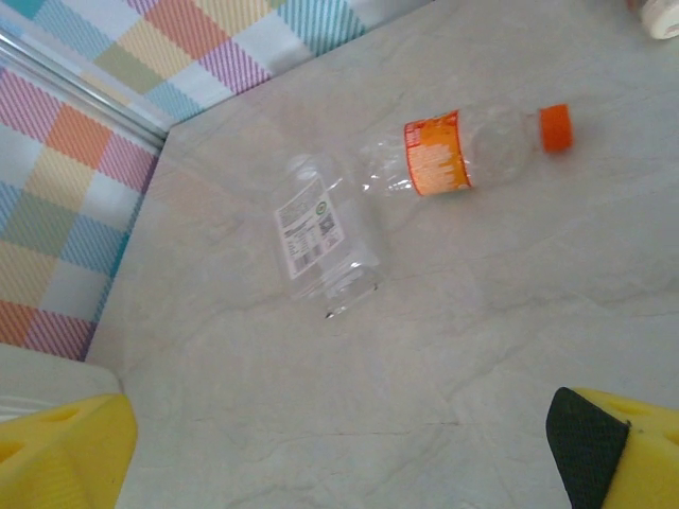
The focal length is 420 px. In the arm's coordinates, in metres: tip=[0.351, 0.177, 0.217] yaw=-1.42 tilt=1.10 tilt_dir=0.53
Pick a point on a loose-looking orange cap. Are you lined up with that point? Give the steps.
Loose-looking orange cap: at (555, 127)
Where the gripper would land if lowered vertically: (553, 458)
Error right in the picture ≈ 0.057 m
Error up in the picture ≈ 0.197 m
Picture right, in the arm's axes = (cos(yaw), sin(yaw)) = (cos(-1.42), sin(-1.42)) = (0.150, -0.989)
Picture up, in the arm's axes = (-sin(yaw), cos(yaw)) = (0.989, 0.150)
Move = error right × picture right + error up × picture up = 0.057 × (0.150, -0.989) + 0.197 × (0.989, 0.150) = (0.203, -0.027) m
Goal = tip + move = (0.351, 0.177) + (0.203, -0.027) = (0.554, 0.150) m
Distance to move = √(0.203² + (-0.027)²) = 0.205 m
Lined up (within 0.02 m)? 0.205 ≥ 0.02, so no
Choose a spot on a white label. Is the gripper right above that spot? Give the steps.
White label: at (324, 239)
Where the gripper would land if lowered vertically: (553, 458)
Error right in the picture ≈ -0.124 m
Error up in the picture ≈ 0.168 m
Picture right, in the arm's axes = (cos(yaw), sin(yaw)) = (cos(-1.42), sin(-1.42)) = (0.150, -0.989)
Picture up, in the arm's axes = (-sin(yaw), cos(yaw)) = (0.989, 0.150)
Move = error right × picture right + error up × picture up = -0.124 × (0.150, -0.989) + 0.168 × (0.989, 0.150) = (0.148, 0.148) m
Goal = tip + move = (0.351, 0.177) + (0.148, 0.148) = (0.499, 0.325) m
Distance to move = √(0.148² + 0.148²) = 0.209 m
Lined up (within 0.02 m)? 0.209 ≥ 0.02, so no
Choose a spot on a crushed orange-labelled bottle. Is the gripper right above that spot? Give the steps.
Crushed orange-labelled bottle: at (456, 157)
Where the gripper would land if lowered vertically: (553, 458)
Error right in the picture ≈ -0.007 m
Error up in the picture ≈ 0.194 m
Picture right, in the arm's axes = (cos(yaw), sin(yaw)) = (cos(-1.42), sin(-1.42)) = (0.150, -0.989)
Picture up, in the arm's axes = (-sin(yaw), cos(yaw)) = (0.989, 0.150)
Move = error right × picture right + error up × picture up = -0.007 × (0.150, -0.989) + 0.194 × (0.989, 0.150) = (0.191, 0.036) m
Goal = tip + move = (0.351, 0.177) + (0.191, 0.036) = (0.542, 0.213) m
Distance to move = √(0.191² + 0.036²) = 0.194 m
Lined up (within 0.02 m)? 0.194 ≥ 0.02, so no
